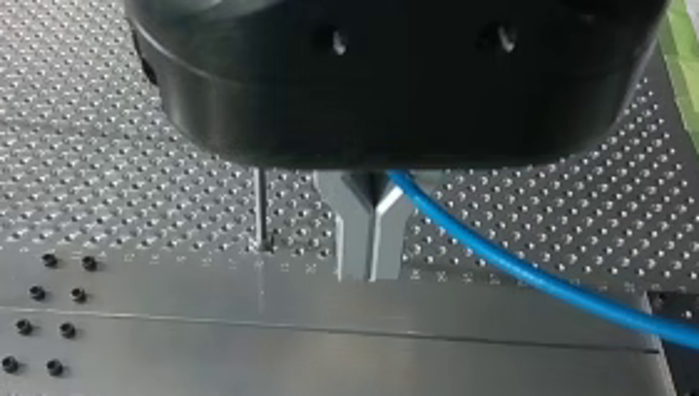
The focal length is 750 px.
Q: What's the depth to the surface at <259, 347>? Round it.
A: 0.52 m.
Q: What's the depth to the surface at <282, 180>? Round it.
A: 0.64 m.
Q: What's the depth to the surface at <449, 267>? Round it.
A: 0.59 m.
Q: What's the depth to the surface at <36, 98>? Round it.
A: 0.69 m.
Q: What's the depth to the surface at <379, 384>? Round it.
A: 0.51 m.
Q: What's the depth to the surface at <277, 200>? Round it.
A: 0.62 m.
